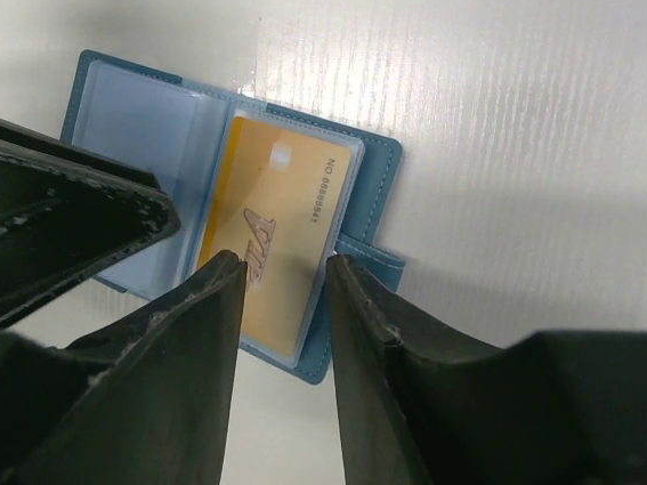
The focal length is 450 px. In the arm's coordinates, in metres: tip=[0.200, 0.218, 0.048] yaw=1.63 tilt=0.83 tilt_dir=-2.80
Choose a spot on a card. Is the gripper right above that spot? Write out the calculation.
Card: pixel (280, 183)
Where the gripper would land: (304, 253)
Offset right in the picture: about -0.011 m
Offset up in the picture: about 0.027 m
Picture right, in the arm's axes = (cos(yaw), sin(yaw)) = (cos(1.63), sin(1.63)) = (-0.059, 0.998)
Picture up, in the arm's axes = (-sin(yaw), cos(yaw)) = (-0.998, -0.059)
Move = offset right * picture right + offset up * picture up = -0.011 * (-0.059, 0.998) + 0.027 * (-0.998, -0.059) = (-0.026, -0.013) m
Target = tip + move = (0.200, 0.218) + (-0.026, -0.013) = (0.174, 0.205) m
Length of the move = sqrt((-0.026)^2 + (-0.013)^2) = 0.029 m
Lined up (within 0.02 m)? 0.029 >= 0.02, so no
